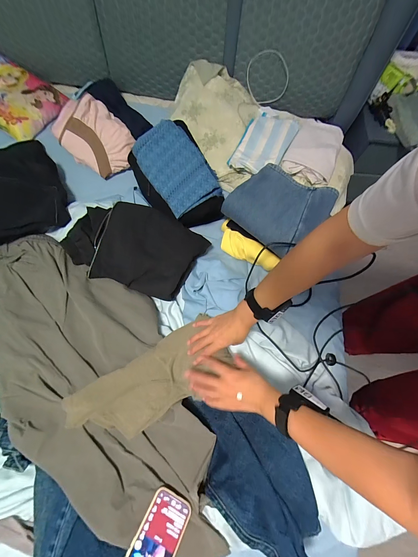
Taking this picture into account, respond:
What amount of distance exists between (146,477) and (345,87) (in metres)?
1.350

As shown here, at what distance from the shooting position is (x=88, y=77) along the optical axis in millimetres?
928

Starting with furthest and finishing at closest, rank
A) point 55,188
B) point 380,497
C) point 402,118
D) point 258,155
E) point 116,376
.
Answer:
point 402,118
point 258,155
point 55,188
point 116,376
point 380,497

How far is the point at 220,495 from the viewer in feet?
1.444

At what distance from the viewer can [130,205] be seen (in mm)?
703

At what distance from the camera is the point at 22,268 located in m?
0.658

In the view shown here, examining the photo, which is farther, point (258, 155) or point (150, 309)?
point (258, 155)

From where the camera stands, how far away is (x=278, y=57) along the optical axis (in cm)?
80.7

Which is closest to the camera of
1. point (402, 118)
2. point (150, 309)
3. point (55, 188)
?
point (150, 309)

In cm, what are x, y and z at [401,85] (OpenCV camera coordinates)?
(71.7, -71.8, 91.6)

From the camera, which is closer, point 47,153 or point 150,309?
point 150,309

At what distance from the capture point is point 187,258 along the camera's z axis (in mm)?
666

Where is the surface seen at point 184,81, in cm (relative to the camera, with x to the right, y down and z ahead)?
(-8.8, -71.5, 89.2)

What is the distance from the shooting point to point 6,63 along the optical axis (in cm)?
88.0

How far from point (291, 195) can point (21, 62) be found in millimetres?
1112

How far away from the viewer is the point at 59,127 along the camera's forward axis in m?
0.808

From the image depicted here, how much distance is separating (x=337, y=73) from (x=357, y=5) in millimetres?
160

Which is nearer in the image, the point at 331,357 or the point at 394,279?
the point at 331,357

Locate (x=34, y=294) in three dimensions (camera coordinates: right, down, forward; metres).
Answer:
(-0.457, 0.042, 0.645)

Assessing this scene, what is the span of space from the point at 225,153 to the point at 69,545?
3.395 ft

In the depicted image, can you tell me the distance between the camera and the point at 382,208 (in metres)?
0.274

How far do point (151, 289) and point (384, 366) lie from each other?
1.004 m

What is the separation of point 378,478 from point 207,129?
0.939 meters
